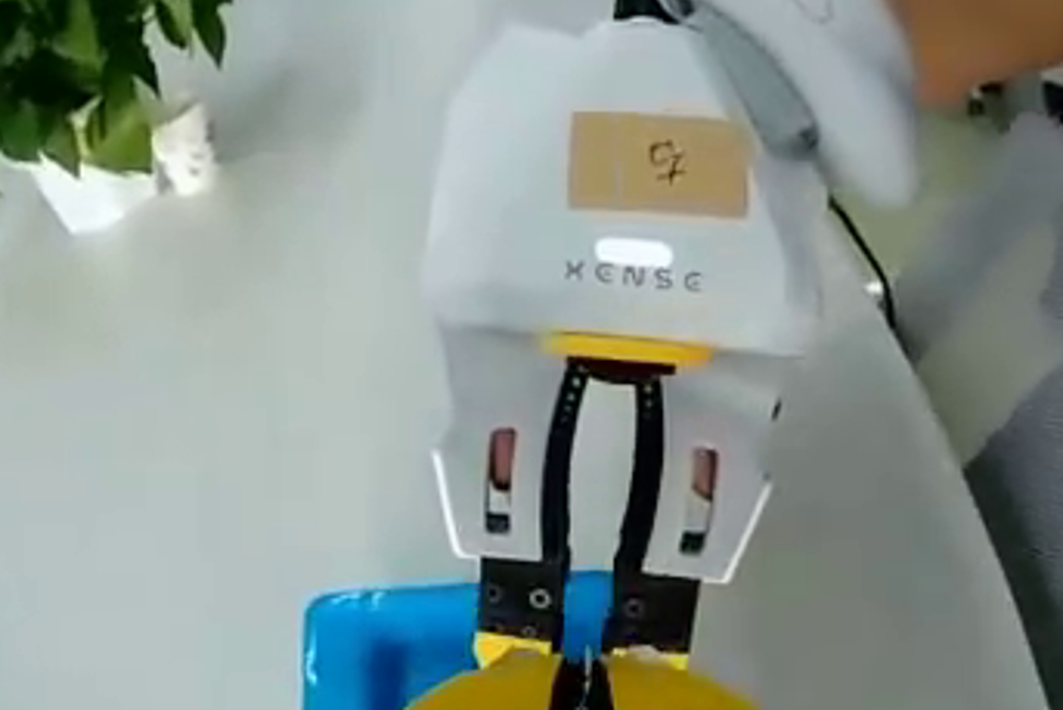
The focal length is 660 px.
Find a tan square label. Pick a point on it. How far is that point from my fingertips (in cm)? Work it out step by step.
Where the fingertips would meet: at (592, 670), depth ≈ 11.6 cm
Tan square label: at (636, 159), depth ≈ 8.9 cm
Forward = object depth − fingertip depth = 8.9 − 11.6 = -2.7 cm
Right of the fingertips ≈ 0.5 cm
Down from the fingertips ≈ -8.7 cm
Straight-line distance = √(forward² + right² + down²) = √((-2.7)² + 0.5² + (-8.7)²) = 9.1 cm
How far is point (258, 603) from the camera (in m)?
0.28
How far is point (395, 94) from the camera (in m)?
0.60
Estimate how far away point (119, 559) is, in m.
0.29
